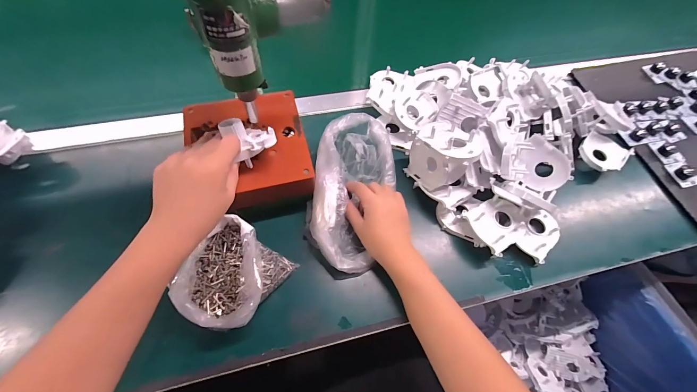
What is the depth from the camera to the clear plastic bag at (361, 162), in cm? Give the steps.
Edges: (364, 112), (338, 271)
Physical size parallel to the image plane ≈ 22.3 cm
Size in the image = sqrt((364 - 338)^2 + (271 - 112)^2) = 161 px
Focal length ≈ 300 px
Depth = focal length * physical size / size in the image = 300 * 22.3 / 161 = 41.6 cm
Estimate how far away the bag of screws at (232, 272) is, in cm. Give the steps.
Edges: (253, 227), (178, 312)
Physical size parallel to the image plane ≈ 13.3 cm
Size in the image = sqrt((253 - 178)^2 + (312 - 227)^2) = 113 px
Depth = focal length * physical size / size in the image = 300 * 13.3 / 113 = 35.3 cm
